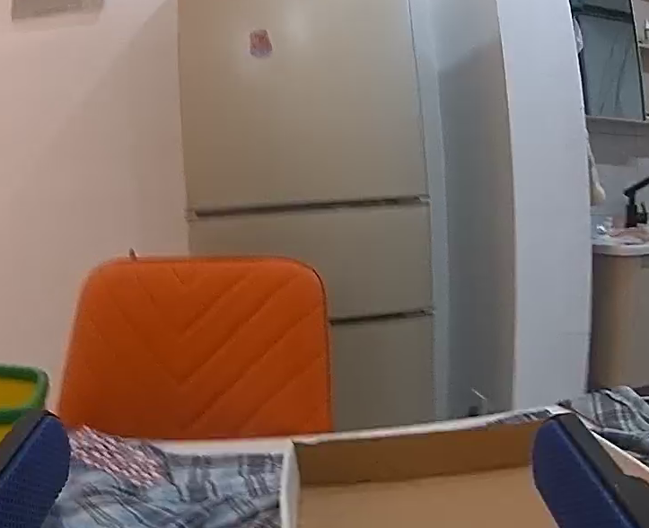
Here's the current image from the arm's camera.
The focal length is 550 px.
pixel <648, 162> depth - 1.85m
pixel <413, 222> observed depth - 1.20m
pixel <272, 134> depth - 1.13m
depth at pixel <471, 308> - 1.60m
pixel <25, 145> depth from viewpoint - 1.52m
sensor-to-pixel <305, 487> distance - 0.42m
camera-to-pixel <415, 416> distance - 1.23m
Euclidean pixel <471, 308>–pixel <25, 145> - 1.46m
